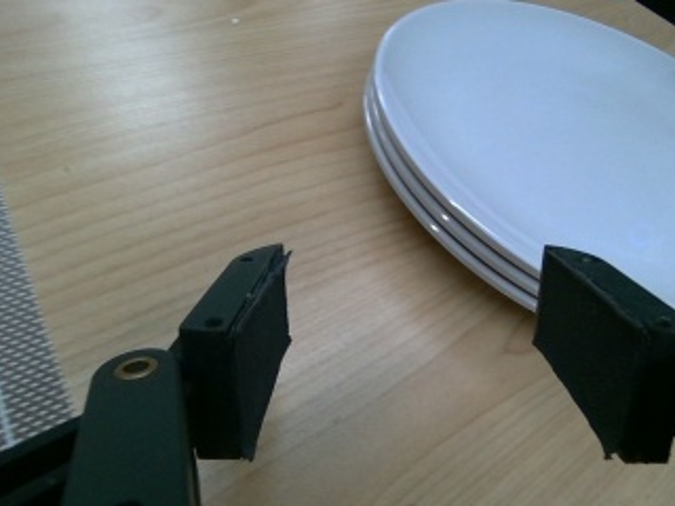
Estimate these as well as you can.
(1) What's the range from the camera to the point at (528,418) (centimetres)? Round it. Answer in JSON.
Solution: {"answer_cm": 13}
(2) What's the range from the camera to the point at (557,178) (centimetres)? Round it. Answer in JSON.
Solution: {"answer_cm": 19}
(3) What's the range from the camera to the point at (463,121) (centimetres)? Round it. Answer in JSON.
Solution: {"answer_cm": 20}
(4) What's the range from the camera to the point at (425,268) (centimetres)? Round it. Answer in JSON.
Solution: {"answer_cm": 16}
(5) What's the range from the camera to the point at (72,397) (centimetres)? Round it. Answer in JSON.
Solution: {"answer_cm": 12}
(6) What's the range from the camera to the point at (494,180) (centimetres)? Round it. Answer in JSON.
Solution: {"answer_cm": 18}
